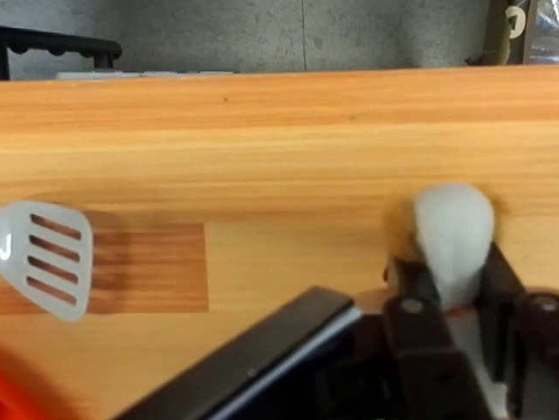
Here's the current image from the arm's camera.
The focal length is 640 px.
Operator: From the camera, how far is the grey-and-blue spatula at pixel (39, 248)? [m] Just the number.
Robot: 0.210
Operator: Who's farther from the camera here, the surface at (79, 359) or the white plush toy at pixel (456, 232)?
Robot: surface at (79, 359)
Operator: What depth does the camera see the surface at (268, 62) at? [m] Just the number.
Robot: 0.767
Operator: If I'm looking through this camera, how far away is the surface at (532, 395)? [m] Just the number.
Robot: 0.114
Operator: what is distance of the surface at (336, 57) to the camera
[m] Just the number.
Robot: 0.754
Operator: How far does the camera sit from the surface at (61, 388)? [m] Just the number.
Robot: 0.227
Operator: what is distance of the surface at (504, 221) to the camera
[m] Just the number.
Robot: 0.193
